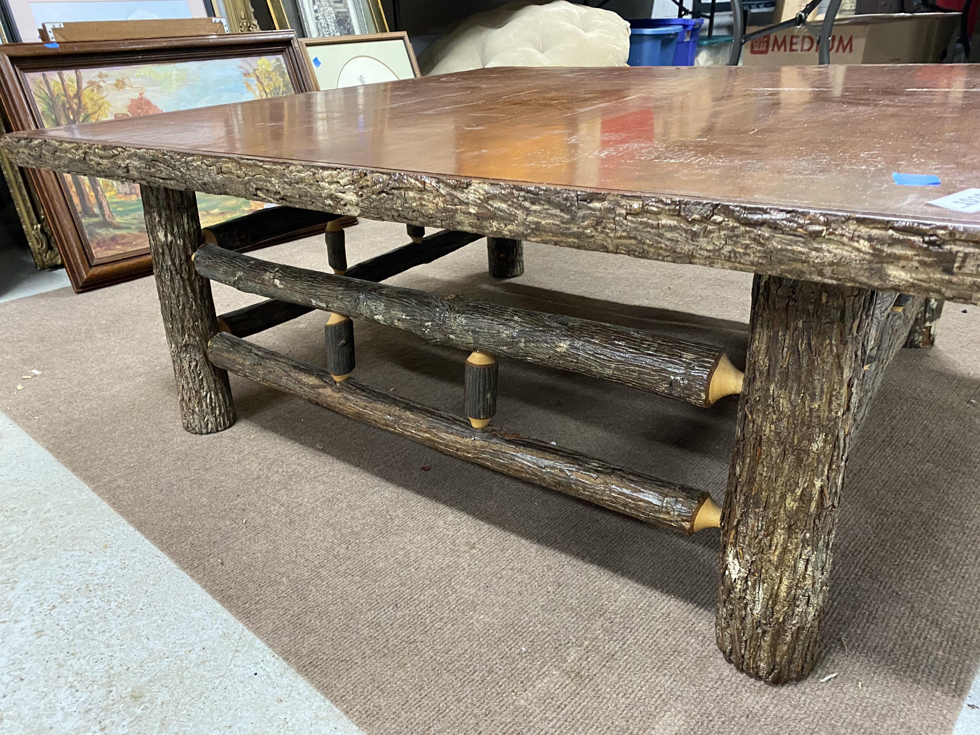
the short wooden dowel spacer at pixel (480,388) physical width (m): 0.034
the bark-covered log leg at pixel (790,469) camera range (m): 0.865
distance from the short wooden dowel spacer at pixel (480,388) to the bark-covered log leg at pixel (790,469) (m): 0.337
